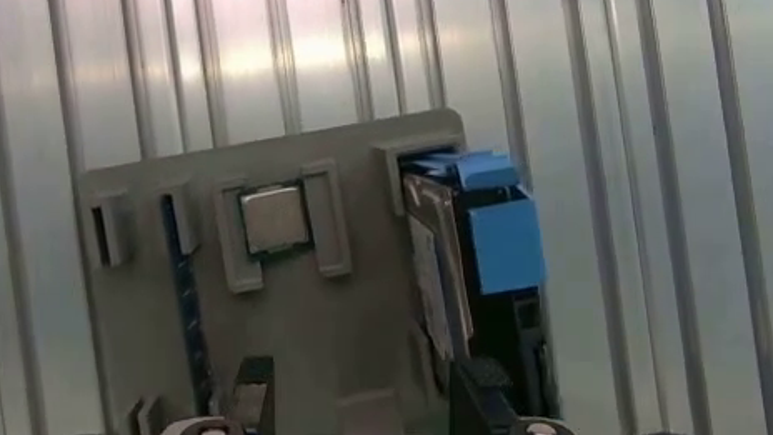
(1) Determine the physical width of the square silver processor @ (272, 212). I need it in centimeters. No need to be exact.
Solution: 3
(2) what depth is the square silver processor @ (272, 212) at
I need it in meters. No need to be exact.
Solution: 0.34
